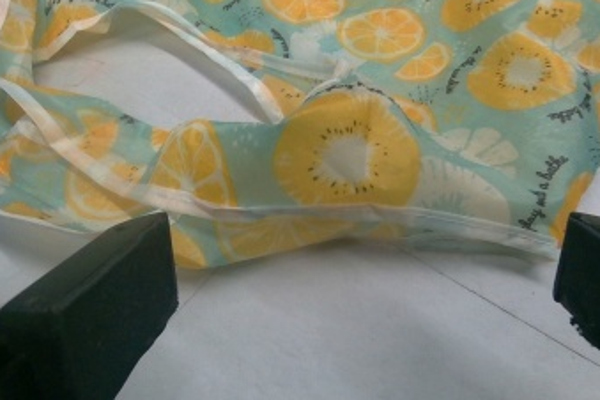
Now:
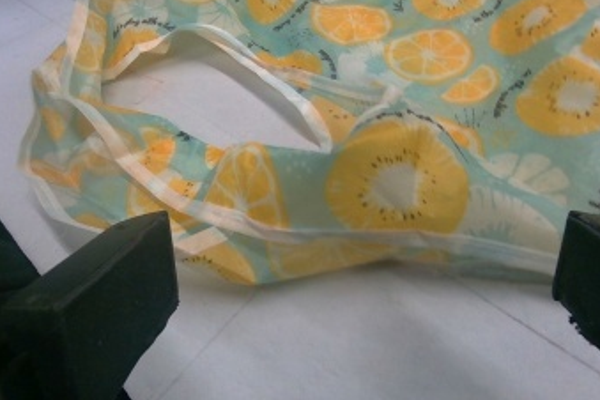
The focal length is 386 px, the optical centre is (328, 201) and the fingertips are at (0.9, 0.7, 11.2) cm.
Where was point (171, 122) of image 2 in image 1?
[113, 104]
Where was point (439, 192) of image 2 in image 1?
[391, 163]
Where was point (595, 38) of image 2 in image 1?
[539, 15]
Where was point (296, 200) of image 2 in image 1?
[244, 176]
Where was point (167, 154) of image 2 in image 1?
[109, 138]
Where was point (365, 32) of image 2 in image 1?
[318, 11]
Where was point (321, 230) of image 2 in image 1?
[271, 207]
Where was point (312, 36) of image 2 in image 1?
[263, 15]
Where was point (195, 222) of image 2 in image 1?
[140, 207]
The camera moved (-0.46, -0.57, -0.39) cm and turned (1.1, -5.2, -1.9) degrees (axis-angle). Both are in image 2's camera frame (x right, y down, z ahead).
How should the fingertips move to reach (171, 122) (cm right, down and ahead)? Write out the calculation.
Match in image 1: (113, 104)
Lens distortion: small
Corrected for the turn = (113, 104) rotated by (-1.1, 5.2, 1.9) degrees = (161, 110)
Shift in y = 110 − 122 = -12 px
Pixels from centre = 110 − 201 = -91 px
Depth = (focal length × move down − pixels from centre × move ahead) ÷ shift = (386 × (-0.57) − (-91) × (-0.39)) ÷ (-12) = (-220.02 − 35.49) ÷ (-12) = -255.51 ÷ (-12) = 21.3 cm
Right of the camera = (x − centre x) × depth ÷ focal length = (171 − 328) × 21.3 ÷ 386 = -8.7 cm
Down from the camera = (y − centre y) × depth ÷ focal length = (122 − 201) × 21.3 ÷ 386 = -4.4 cm
From the fingertips = (right, down, depth) − fingertips = (-8.7, -4.4, 21.3) − (0.9, 0.7, 11.2) = (-9.6, -5.1, 10.1) cm
Would closing now pinch that exact spot? no
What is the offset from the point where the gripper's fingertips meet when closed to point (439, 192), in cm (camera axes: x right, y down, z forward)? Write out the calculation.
Match in image 1: (391, 163)
Lens distortion: small
Corrected for the turn = (391, 163) rotated by (-1.1, 5.2, 1.9) degrees = (429, 173)
Shift in y = 173 − 192 = -19 px
Pixels from centre = 173 − 201 = -28 px
Depth = (focal length × move down − pixels from centre × move ahead) ÷ shift = (386 × (-0.57) − (-28) × (-0.39)) ÷ (-19) = (-220.02 − 10.92) ÷ (-19) = -230.94 ÷ (-19) = 12.2 cm
Right of the camera = (x − centre x) × depth ÷ focal length = (439 − 328) × 12.2 ÷ 386 = 3.5 cm
Down from the camera = (y − centre y) × depth ÷ focal length = (192 − 201) × 12.2 ÷ 386 = -0.3 cm
From the fingertips = (right, down, depth) − fingertips = (3.5, -0.3, 12.2) − (0.9, 0.7, 11.2) = (2.6, -1.0, 1.0) cm
Would closing now pinch that exact spot? maybe
